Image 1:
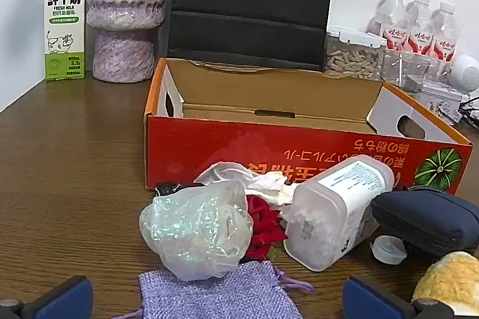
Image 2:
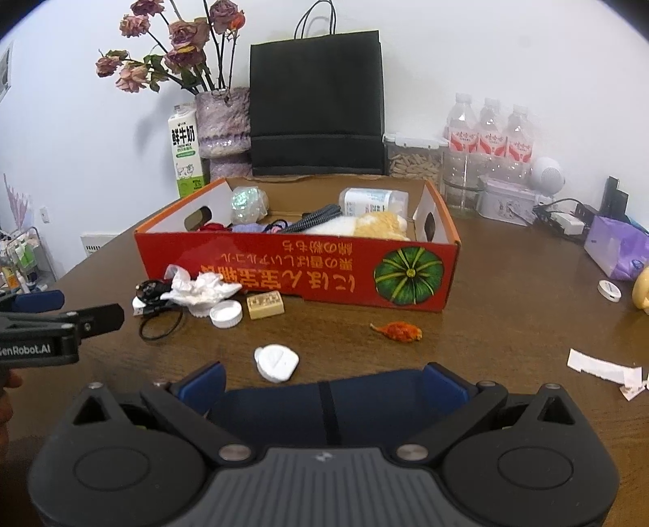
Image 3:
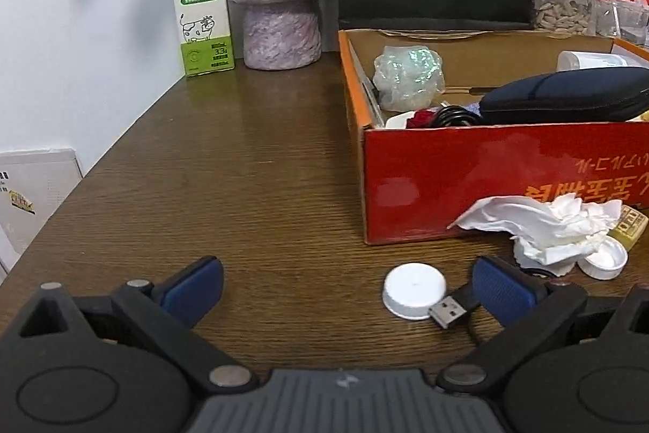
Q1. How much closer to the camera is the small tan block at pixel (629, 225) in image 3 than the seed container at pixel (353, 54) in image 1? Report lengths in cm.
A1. 42.8

